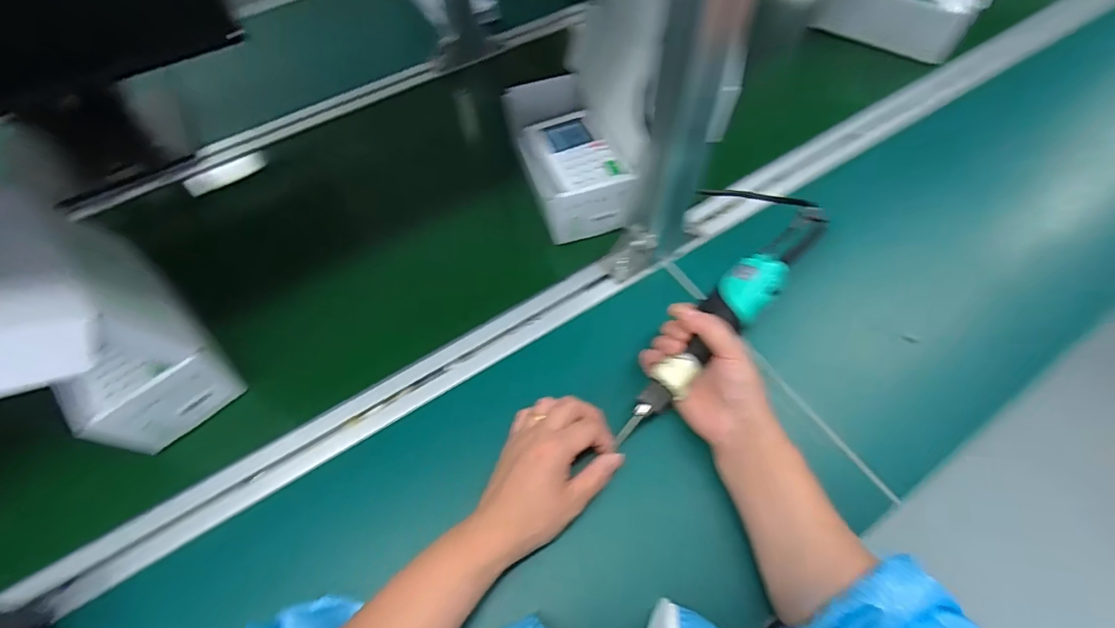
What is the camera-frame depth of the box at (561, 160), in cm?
55.3
